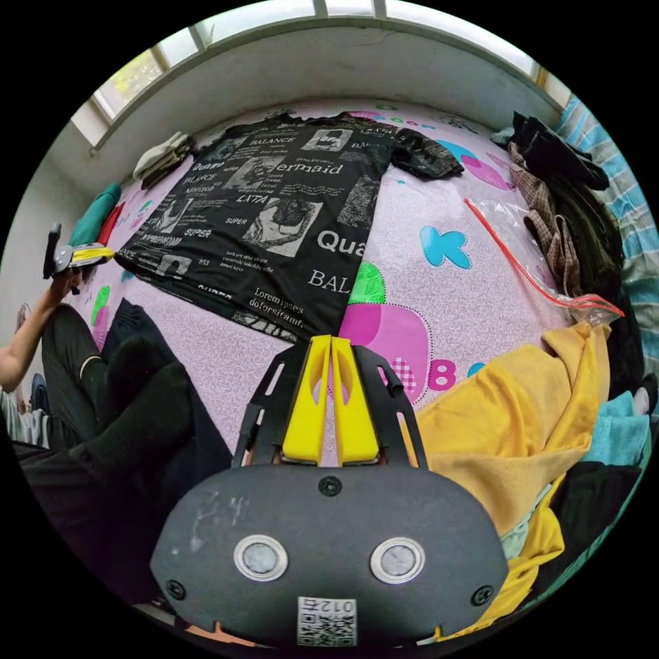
The photo places the surface at x=395, y=234 at a depth of 11 inches.
The surface at x=421, y=316 has a depth from the camera of 10 inches.
Looking through the camera, the surface at x=266, y=347 is about 10 inches away.
The surface at x=362, y=311 lies at roughly 10 inches from the camera.
The camera depth at the surface at x=489, y=279 is 10 inches.
The camera is separated from the surface at x=482, y=290 by 10 inches.
Between the surface at x=362, y=311 and the surface at x=482, y=290, the distance is 8 inches.
